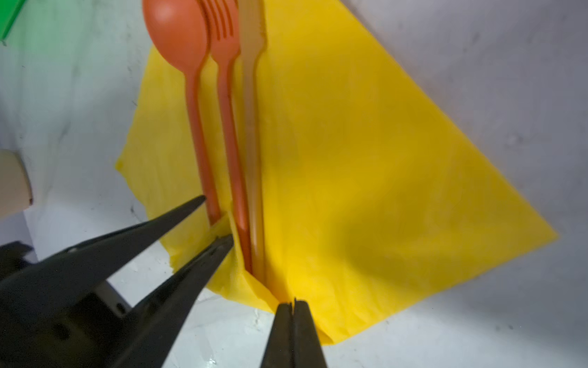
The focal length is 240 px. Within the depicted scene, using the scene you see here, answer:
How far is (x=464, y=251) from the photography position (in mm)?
90

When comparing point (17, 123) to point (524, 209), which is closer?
point (524, 209)

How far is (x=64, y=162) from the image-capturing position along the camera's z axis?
0.296 meters

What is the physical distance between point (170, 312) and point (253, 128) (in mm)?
93

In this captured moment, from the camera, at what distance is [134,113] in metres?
0.187

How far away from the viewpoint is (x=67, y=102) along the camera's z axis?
250mm

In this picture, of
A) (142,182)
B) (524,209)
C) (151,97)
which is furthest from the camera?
(142,182)

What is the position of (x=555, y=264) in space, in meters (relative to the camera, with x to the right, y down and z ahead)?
(0.085, 0.024, 0.078)

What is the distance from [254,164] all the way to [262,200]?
2.0 cm

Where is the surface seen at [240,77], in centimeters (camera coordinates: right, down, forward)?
(-2.8, -5.3, 12.4)

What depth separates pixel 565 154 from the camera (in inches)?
2.82

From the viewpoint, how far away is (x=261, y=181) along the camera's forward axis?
0.130 m

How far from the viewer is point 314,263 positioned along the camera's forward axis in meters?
0.123

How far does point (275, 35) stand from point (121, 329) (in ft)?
0.540

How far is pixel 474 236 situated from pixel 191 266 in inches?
5.46

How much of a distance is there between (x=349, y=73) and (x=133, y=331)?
0.493 feet

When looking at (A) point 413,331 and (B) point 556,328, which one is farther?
(A) point 413,331

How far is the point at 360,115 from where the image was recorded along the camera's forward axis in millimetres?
97

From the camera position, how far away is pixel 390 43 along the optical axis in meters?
0.088

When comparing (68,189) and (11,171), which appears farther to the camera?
(11,171)

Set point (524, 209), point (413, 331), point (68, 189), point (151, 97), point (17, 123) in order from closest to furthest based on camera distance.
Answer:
point (524, 209), point (413, 331), point (151, 97), point (68, 189), point (17, 123)

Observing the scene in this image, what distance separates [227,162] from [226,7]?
7.5cm

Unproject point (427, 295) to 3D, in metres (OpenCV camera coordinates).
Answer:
(0.056, 0.044, 0.101)
